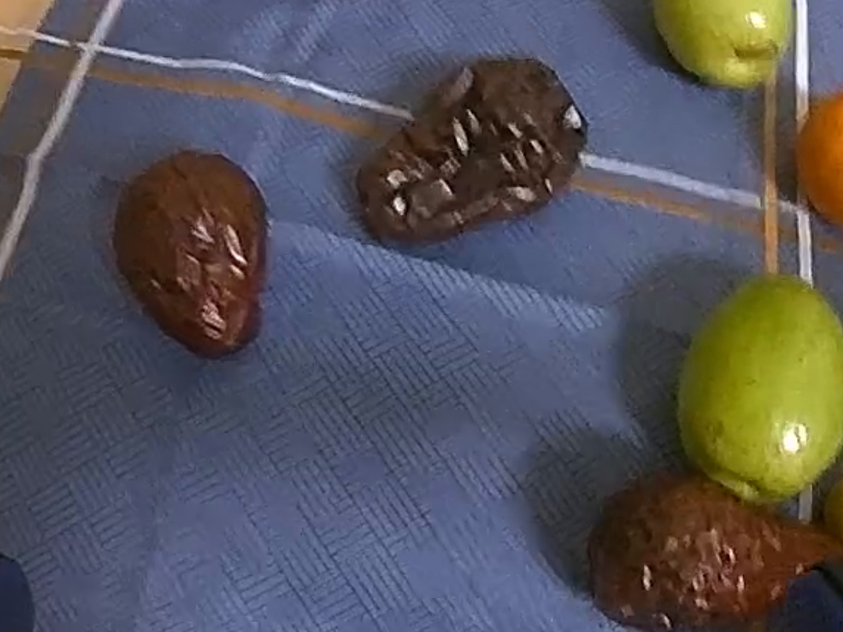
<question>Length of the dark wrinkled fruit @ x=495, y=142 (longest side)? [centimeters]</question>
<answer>5.5 cm</answer>
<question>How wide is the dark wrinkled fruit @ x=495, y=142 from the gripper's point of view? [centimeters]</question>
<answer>3.3 cm</answer>
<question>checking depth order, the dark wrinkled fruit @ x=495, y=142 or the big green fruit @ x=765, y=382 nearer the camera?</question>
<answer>The big green fruit</answer>
